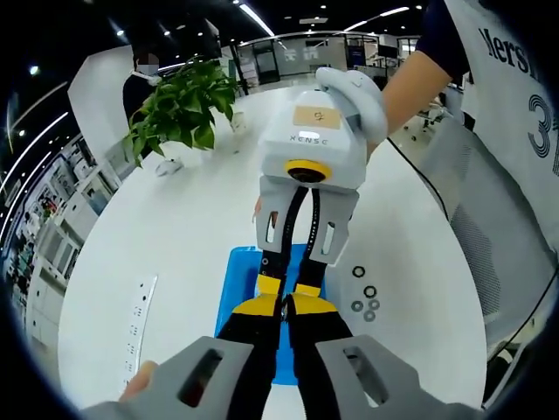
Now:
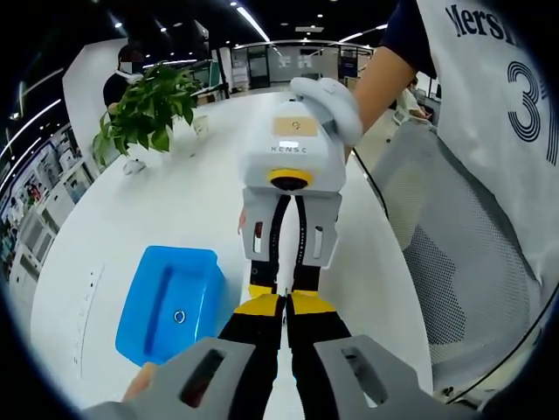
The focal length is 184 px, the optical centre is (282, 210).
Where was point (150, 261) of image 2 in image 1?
[238, 260]
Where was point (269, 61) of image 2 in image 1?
[276, 55]
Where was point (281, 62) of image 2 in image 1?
[287, 55]
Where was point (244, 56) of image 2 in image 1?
[250, 52]
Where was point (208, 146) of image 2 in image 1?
[250, 142]
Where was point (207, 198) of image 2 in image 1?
hidden
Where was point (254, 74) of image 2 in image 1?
[263, 70]
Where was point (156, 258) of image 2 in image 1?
[243, 257]
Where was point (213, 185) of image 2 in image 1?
hidden
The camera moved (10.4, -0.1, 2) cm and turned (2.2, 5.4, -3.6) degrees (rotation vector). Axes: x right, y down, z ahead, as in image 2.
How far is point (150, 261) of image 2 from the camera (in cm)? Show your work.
Match in image 1: (238, 260)
Lens distortion: too large to triangulate
Depth ≈ 20.9 cm
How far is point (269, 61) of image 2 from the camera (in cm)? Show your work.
Match in image 1: (276, 55)
Lens distortion: too large to triangulate
Depth ≈ 445.7 cm
